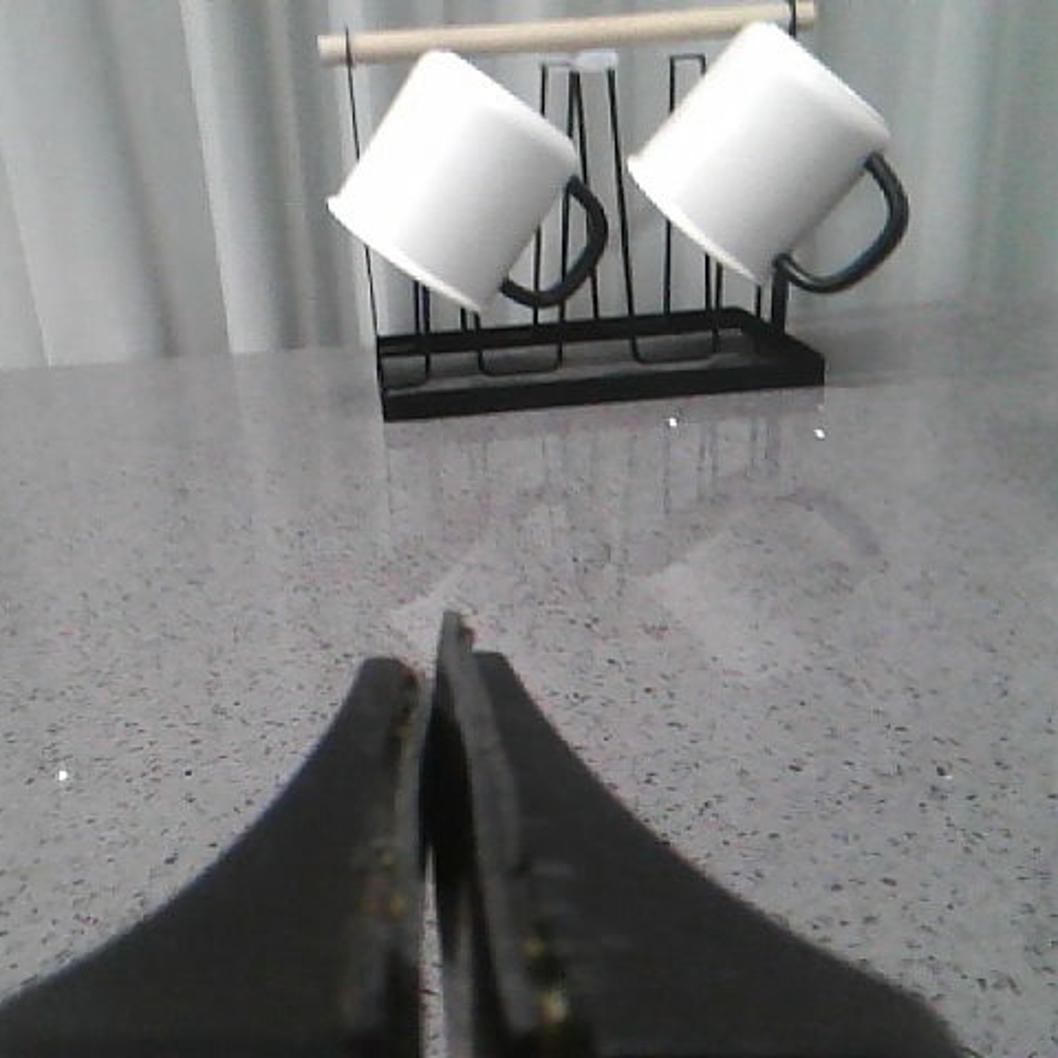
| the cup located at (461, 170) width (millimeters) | 125 |
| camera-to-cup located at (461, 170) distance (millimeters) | 475 |
